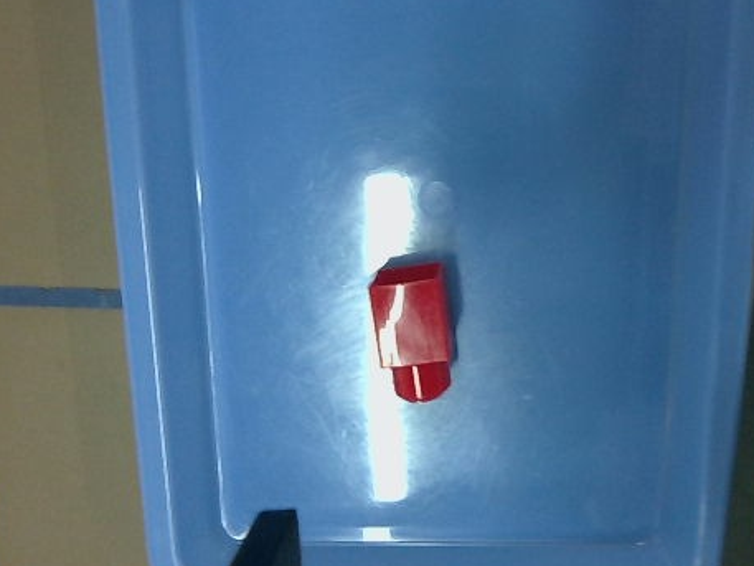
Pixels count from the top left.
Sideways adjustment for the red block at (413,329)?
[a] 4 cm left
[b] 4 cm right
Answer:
a
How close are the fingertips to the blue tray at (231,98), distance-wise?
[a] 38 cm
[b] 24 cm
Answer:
b
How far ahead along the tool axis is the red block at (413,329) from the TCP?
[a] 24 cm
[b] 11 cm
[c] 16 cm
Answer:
c
